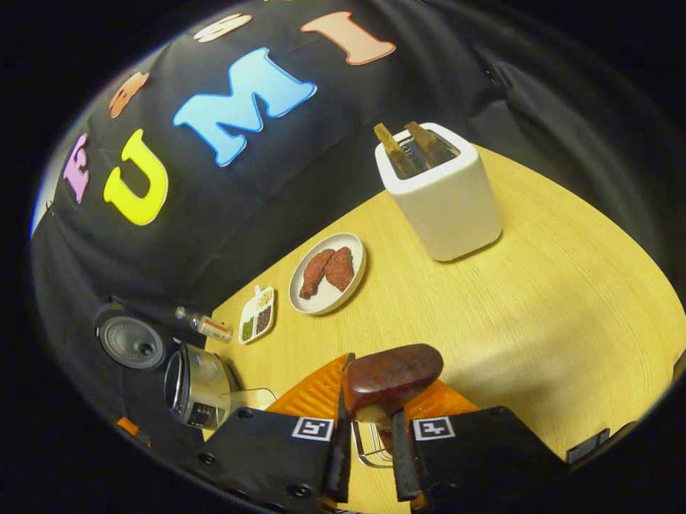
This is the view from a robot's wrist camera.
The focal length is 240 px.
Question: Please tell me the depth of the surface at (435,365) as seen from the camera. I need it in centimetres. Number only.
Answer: 7.1

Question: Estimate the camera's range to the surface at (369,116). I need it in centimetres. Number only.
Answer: 51.6

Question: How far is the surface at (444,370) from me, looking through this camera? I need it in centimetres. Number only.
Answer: 21.9

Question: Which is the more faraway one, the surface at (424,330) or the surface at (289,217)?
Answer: surface at (289,217)

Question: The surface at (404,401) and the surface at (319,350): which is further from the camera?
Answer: surface at (319,350)

